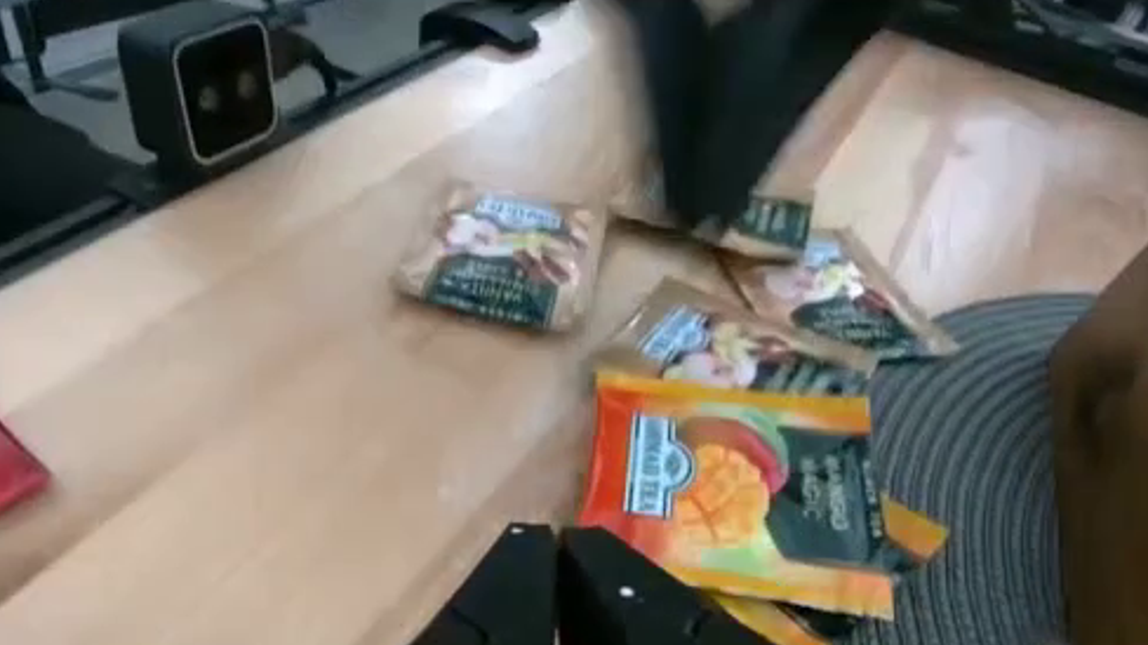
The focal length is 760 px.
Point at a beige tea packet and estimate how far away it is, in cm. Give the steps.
Pixel: (692, 337)
Opposite edges: (629, 322), (874, 358)
Apparent size = √((874 - 629)² + (358 - 322)²) = 248 px
True size ≈ 8.6 cm
Depth = focal length × true size / apparent size = 760 × 8.6 / 248 = 26.4 cm
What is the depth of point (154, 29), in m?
0.247
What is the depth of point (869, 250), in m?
0.309
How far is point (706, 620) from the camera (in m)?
0.073
